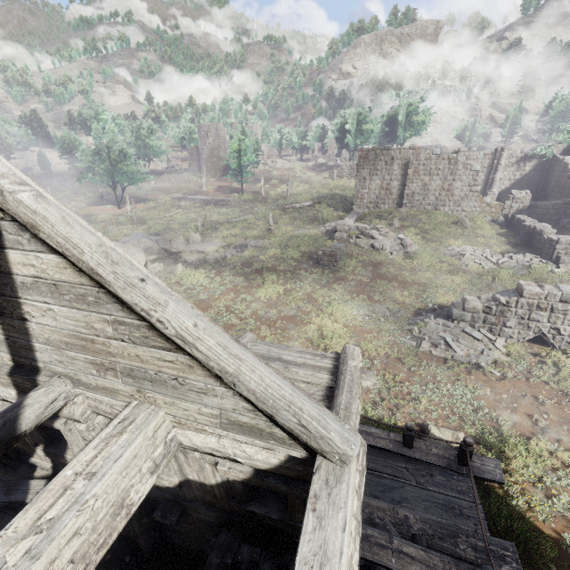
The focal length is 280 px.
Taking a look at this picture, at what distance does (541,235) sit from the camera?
2078 cm

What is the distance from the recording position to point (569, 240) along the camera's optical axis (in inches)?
706

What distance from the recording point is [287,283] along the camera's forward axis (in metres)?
17.0

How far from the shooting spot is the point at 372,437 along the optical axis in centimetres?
671

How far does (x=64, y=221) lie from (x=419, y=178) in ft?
102

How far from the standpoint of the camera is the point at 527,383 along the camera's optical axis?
10305 millimetres

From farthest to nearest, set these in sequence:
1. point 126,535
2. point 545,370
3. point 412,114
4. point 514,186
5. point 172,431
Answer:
point 412,114, point 514,186, point 545,370, point 126,535, point 172,431

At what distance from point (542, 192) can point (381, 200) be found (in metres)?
18.3

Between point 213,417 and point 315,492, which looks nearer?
point 315,492

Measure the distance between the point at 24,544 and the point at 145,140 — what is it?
84.8 meters

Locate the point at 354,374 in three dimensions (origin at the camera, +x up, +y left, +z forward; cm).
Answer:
(-145, -113, 462)

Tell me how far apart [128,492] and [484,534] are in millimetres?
5444

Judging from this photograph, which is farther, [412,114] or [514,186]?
[412,114]

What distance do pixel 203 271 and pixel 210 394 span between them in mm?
15451

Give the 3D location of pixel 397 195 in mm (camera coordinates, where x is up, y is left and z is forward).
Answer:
(9309, -11717, 29641)

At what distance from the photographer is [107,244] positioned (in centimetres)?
308

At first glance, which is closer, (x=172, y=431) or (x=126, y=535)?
(x=172, y=431)

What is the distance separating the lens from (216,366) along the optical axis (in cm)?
299

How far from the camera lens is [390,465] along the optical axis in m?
6.26

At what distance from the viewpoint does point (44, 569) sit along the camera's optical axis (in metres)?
2.45

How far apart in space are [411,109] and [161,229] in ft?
161

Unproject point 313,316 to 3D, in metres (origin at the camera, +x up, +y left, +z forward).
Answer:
(-1.60, -1.42, 14.46)

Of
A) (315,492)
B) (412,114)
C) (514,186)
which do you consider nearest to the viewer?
(315,492)
